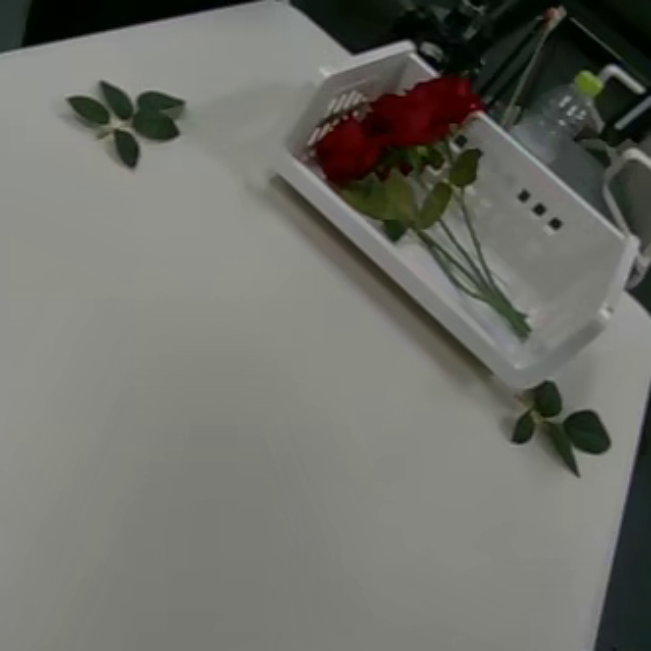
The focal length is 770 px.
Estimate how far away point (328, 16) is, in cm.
340.6
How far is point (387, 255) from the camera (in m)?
0.757
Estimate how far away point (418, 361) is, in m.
0.734
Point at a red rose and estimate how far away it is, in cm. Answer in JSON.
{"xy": [346, 151], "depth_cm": 82.2}
